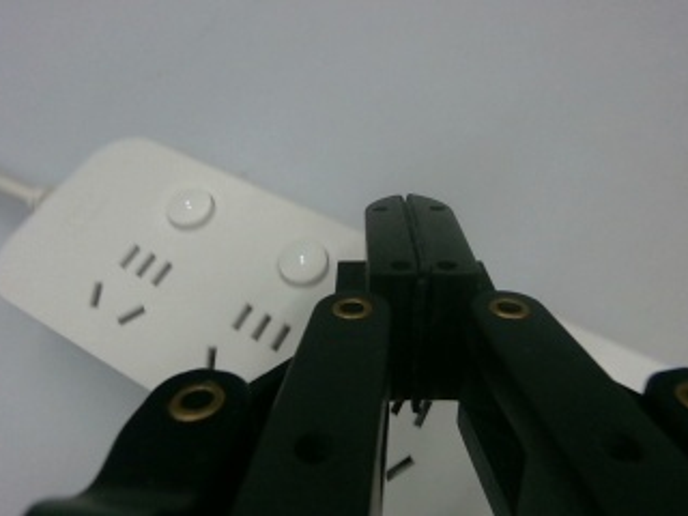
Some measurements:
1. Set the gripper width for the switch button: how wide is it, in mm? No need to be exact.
15
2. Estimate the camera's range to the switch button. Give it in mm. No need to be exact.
137
